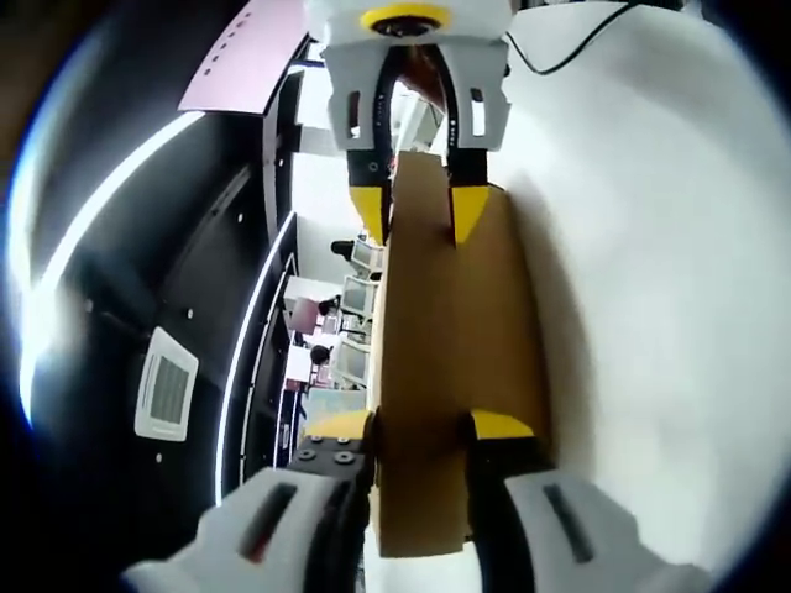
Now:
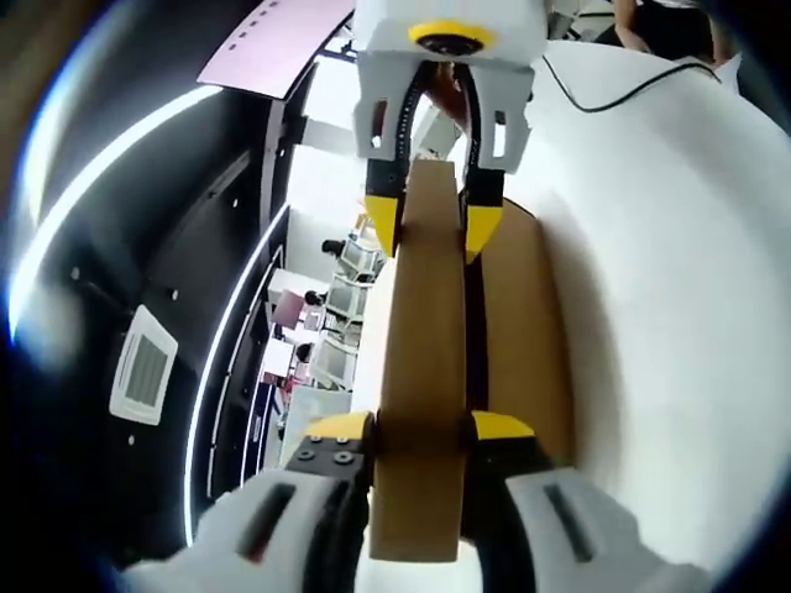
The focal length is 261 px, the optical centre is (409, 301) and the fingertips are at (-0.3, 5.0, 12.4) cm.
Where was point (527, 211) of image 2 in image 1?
[500, 188]
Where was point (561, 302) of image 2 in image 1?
[533, 284]
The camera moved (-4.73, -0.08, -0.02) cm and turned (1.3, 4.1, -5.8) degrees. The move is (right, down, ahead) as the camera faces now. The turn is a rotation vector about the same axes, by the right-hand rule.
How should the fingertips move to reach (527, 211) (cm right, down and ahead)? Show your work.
Match in image 1: (500, 188)
Lens distortion: too large to triangulate
Depth: about 27.5 cm
Right of the camera: about 14.0 cm
Down from the camera: about -10.7 cm
From the fingertips = (right, down, depth) - fingertips = (14.0, -10.7, 27.5) - (-0.3, 5.0, 12.4) = (14.3, -15.7, 15.1) cm
Between the fingers? no
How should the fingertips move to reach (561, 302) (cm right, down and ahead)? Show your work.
Match in image 1: (533, 284)
Lens distortion: too large to triangulate
Depth: about 20.8 cm
Right of the camera: about 13.9 cm
Down from the camera: about 0.1 cm
From the fingertips = (right, down, depth) - fingertips = (13.9, 0.1, 20.8) - (-0.3, 5.0, 12.4) = (14.2, -4.9, 8.4) cm
Between the fingers? no
